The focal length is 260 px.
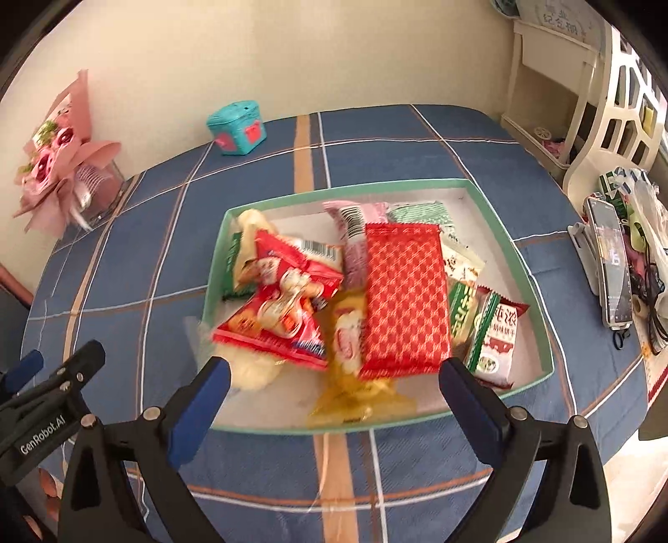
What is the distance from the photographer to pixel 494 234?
235mm

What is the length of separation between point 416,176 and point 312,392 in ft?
0.963

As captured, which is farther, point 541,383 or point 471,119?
point 471,119

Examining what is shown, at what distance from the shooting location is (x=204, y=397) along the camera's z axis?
0.256 feet

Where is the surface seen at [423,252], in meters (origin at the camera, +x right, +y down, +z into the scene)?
(0.067, -0.026, 0.181)

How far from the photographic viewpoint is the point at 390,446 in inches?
6.62

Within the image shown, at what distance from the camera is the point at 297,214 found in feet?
0.963

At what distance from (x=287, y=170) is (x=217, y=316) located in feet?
0.774

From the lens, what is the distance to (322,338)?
0.173m

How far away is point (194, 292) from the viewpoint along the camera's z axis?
264 millimetres

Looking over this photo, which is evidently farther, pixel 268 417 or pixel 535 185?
pixel 535 185

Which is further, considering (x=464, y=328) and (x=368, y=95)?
(x=368, y=95)

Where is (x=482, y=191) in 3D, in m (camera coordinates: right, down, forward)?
(0.204, -0.131, 0.291)

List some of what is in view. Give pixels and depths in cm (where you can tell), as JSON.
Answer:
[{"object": "stand", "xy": [586, 259]}, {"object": "red triangular packet", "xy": [280, 309], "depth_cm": 15.0}, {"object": "green-rimmed white tray", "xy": [494, 244], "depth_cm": 23.6}, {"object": "white shelf", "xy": [550, 57]}, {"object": "red patterned packet", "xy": [403, 293], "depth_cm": 16.8}, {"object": "teal box", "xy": [237, 128], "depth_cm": 35.1}]

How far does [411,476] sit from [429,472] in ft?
0.048

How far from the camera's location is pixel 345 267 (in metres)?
0.223

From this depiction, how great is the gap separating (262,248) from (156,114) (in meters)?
0.534

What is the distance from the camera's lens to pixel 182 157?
0.456 m
